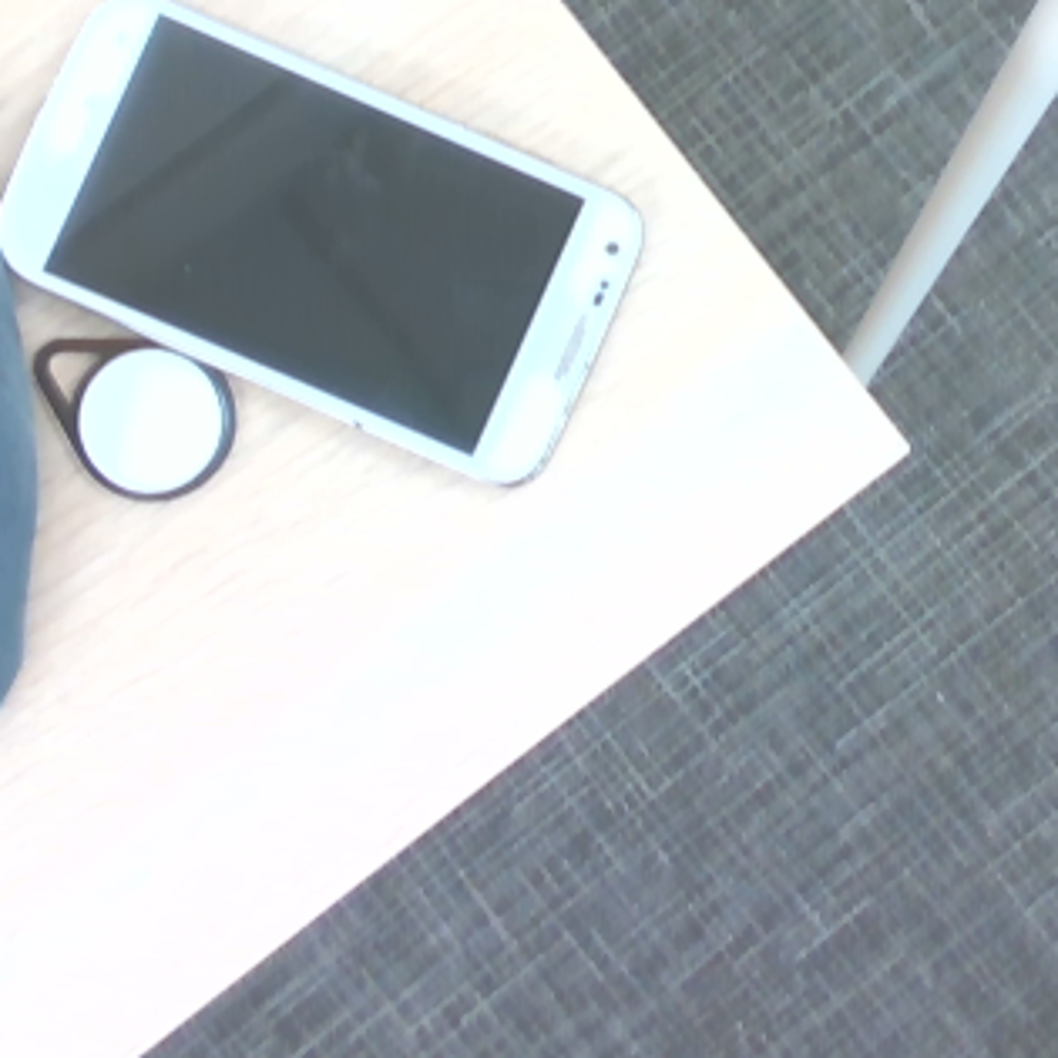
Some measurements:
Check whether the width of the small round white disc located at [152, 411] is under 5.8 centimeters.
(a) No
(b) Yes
(b) Yes
